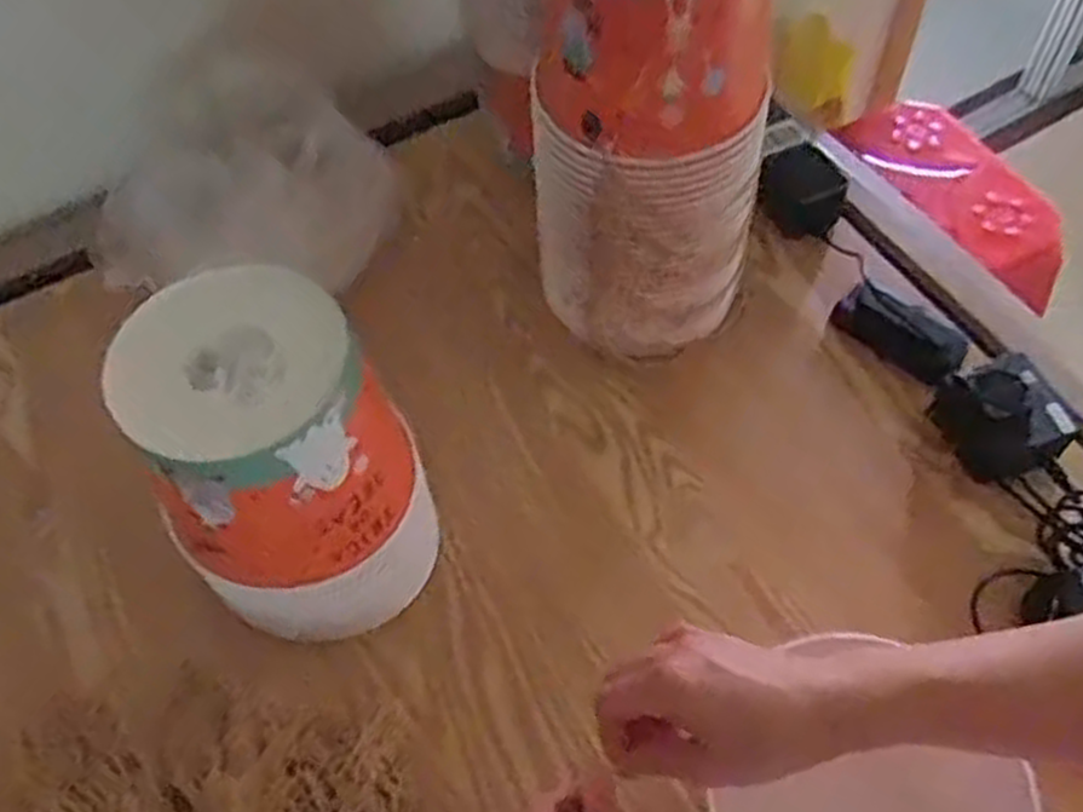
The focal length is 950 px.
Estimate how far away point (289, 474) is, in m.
0.527
